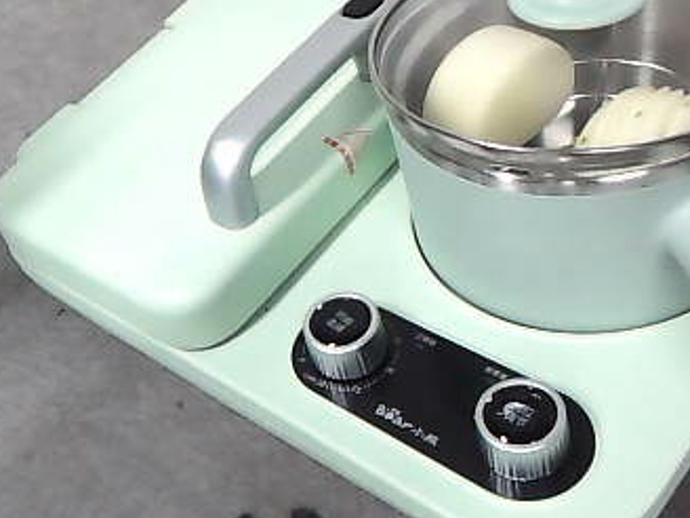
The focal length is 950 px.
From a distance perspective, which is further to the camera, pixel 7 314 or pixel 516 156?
pixel 7 314

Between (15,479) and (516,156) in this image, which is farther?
(15,479)

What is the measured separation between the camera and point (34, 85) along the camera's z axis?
2.257ft

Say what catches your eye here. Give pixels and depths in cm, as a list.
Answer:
- smooth bun (499, 81): 40.6 cm
- ribbed bun (651, 118): 37.3 cm
- steamer (594, 234): 34.6 cm
- lid (594, 13): 35.2 cm

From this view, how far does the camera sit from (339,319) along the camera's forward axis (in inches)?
15.51

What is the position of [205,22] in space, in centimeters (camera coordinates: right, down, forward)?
(-7.8, -13.2, 53.3)

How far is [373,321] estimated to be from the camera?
0.389m

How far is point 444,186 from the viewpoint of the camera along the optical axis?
14.34 inches

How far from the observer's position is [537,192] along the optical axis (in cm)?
33.8

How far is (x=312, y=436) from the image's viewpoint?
0.382 m

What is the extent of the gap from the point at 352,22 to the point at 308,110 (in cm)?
4.4

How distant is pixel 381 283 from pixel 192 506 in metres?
0.135

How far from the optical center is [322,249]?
0.449 m

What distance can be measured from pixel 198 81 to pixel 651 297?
252 mm

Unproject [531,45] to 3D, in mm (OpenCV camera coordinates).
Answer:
(78, -90, 416)

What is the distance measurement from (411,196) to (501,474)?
0.121 m

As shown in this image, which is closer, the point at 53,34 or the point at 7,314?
the point at 7,314

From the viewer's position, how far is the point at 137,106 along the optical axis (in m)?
0.490
